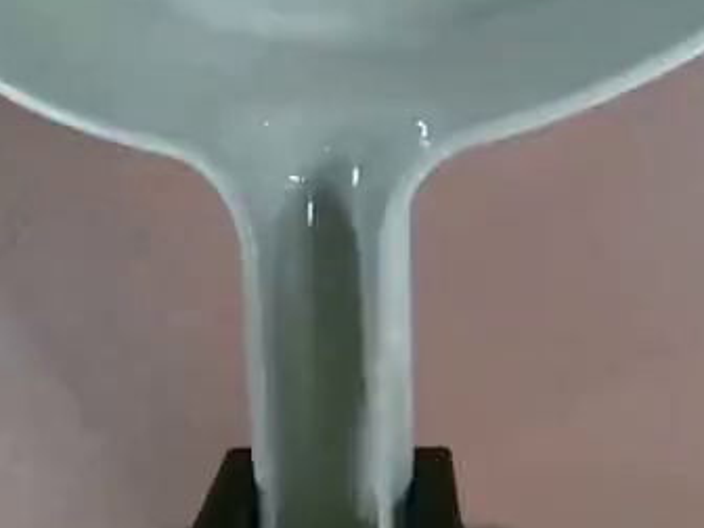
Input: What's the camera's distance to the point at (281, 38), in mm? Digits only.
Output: 192
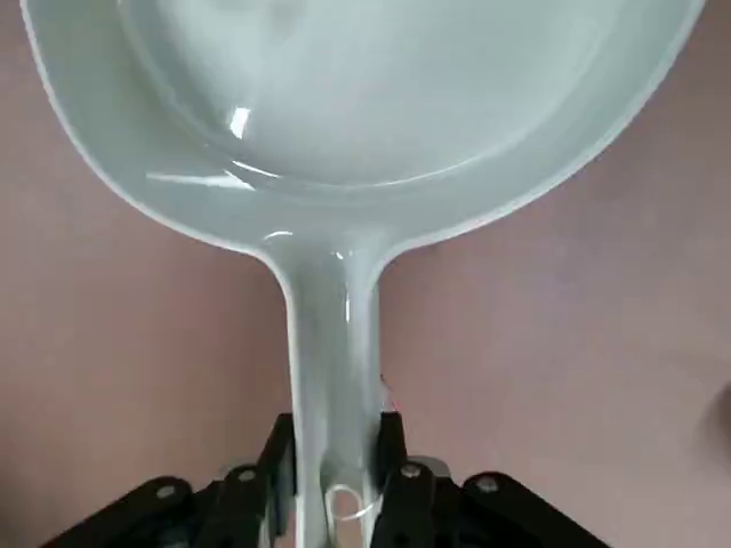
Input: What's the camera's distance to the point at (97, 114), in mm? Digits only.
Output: 161
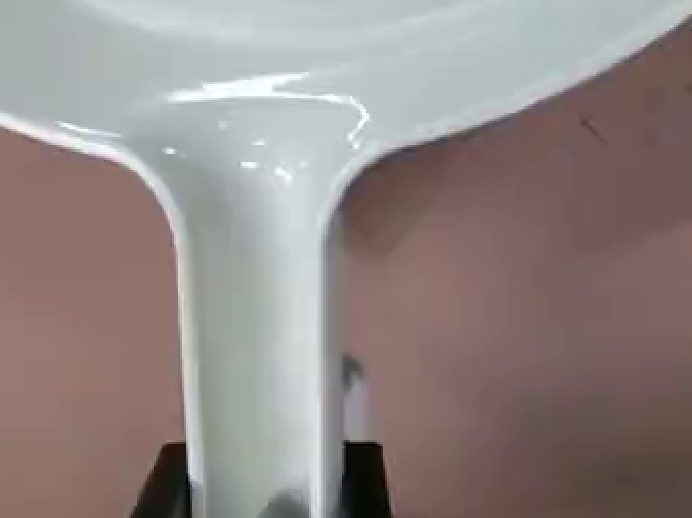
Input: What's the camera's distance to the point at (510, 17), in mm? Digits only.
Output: 180
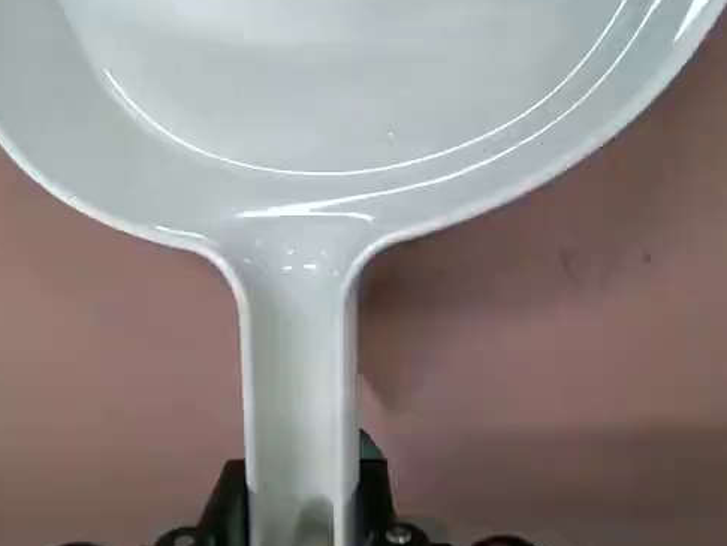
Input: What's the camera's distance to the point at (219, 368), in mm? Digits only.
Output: 243
